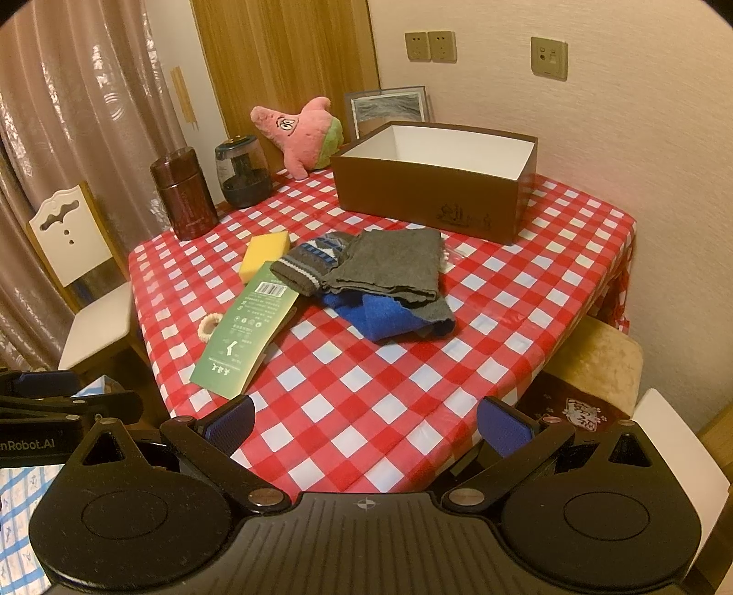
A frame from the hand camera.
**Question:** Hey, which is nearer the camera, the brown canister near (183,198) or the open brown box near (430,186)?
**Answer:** open brown box

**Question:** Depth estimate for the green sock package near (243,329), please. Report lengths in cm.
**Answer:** 42.6

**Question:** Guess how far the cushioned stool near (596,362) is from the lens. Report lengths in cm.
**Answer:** 54.3

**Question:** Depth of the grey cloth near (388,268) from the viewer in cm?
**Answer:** 43.8

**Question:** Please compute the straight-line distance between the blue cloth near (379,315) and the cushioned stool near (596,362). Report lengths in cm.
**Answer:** 46.4

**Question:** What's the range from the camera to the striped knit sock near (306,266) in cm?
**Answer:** 45.4

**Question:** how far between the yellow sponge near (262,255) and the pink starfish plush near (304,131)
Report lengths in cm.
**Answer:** 39.9

